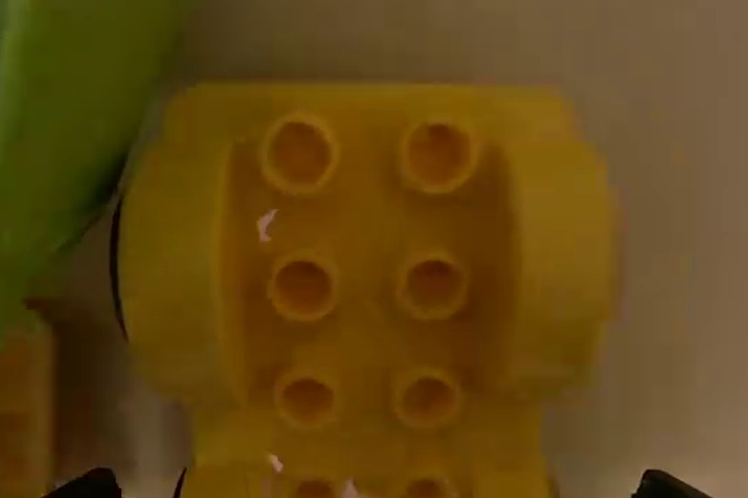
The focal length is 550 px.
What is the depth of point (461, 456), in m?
0.082
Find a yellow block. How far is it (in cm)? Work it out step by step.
Location: (369, 269)
Edges: (137, 359), (589, 359)
Size in pixels = 589 - 137 = 452 px
Physical size ≈ 5.9 cm
Depth = focal length * physical size / size in pixels = 550 * 5.9 / 452 = 7.2 cm
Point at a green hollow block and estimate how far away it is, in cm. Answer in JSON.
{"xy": [41, 55], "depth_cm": 4.3}
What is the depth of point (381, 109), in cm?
6.9
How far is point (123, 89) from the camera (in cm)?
6.7
